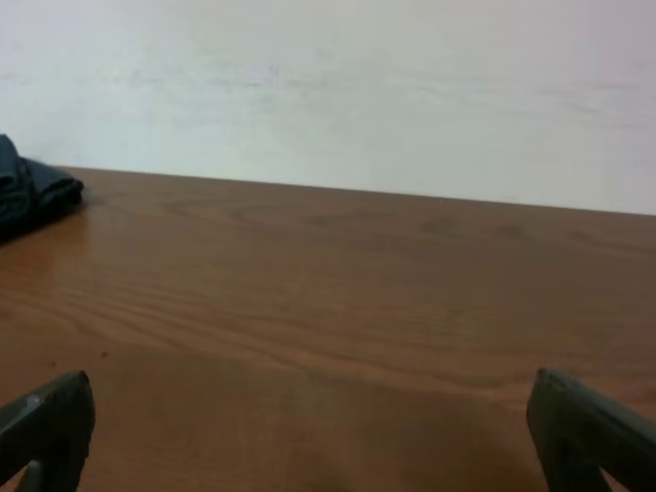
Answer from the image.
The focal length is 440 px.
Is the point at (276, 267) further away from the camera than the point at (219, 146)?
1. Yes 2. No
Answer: 2. No
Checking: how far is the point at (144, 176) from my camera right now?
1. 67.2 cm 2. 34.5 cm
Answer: 1. 67.2 cm
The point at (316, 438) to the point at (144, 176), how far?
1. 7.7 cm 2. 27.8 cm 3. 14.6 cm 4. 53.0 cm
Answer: 4. 53.0 cm
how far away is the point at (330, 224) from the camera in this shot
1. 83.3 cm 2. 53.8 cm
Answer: 2. 53.8 cm
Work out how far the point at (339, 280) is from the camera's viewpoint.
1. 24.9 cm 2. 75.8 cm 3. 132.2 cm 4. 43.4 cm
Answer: 4. 43.4 cm
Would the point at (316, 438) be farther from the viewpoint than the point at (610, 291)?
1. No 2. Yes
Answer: 1. No
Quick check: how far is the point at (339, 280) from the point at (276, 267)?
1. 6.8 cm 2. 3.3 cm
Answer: 1. 6.8 cm
